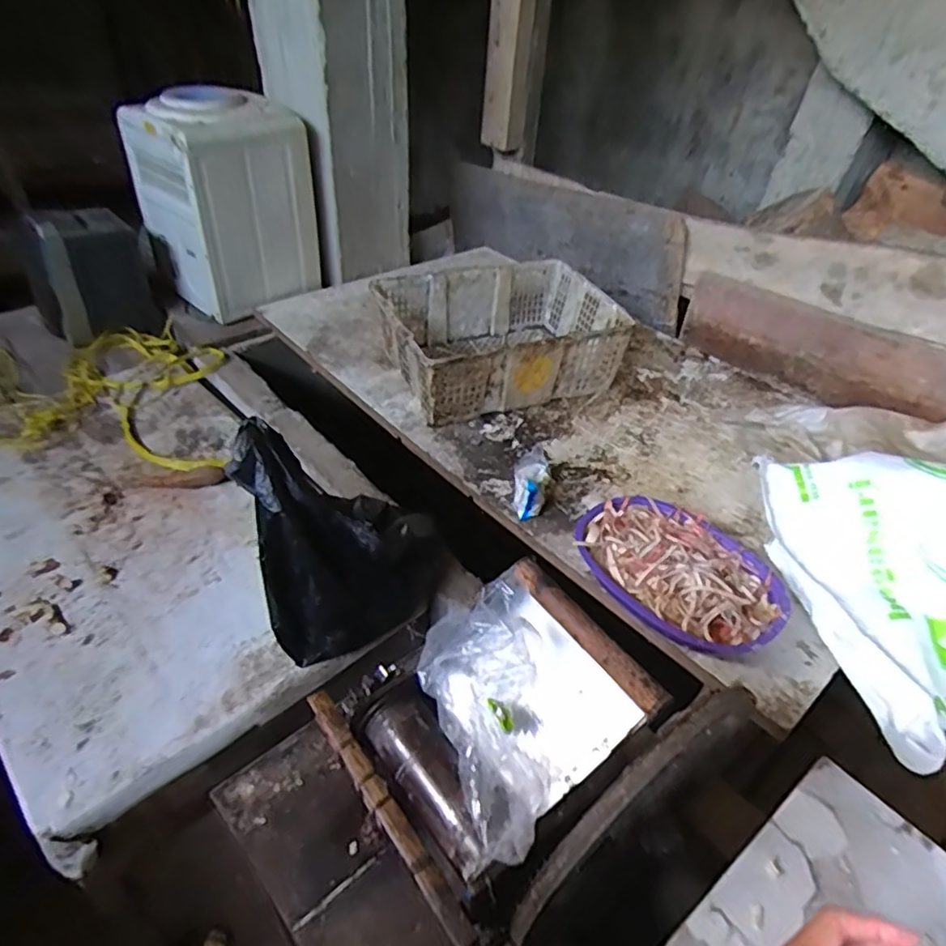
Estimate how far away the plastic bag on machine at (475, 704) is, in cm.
52.2
